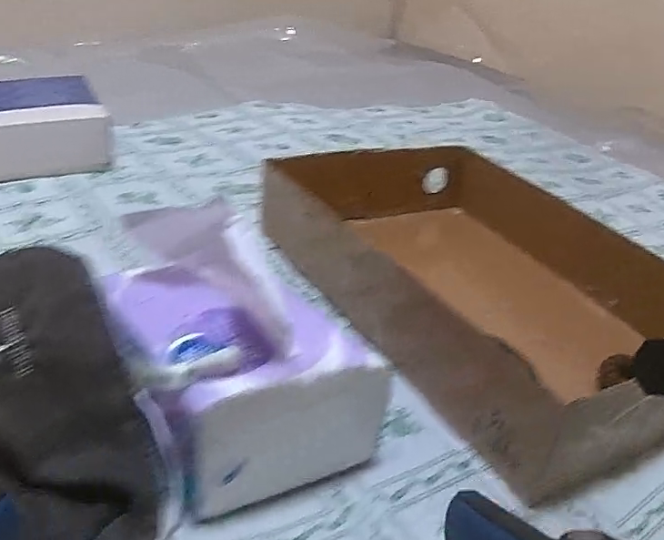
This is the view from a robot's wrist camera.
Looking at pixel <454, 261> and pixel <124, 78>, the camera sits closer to pixel <454, 261>.
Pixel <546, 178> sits 87.5 centimetres from the camera.
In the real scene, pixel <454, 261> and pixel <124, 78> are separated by 75.1 centimetres, point to point.
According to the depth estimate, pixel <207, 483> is 27.3 centimetres from the camera.
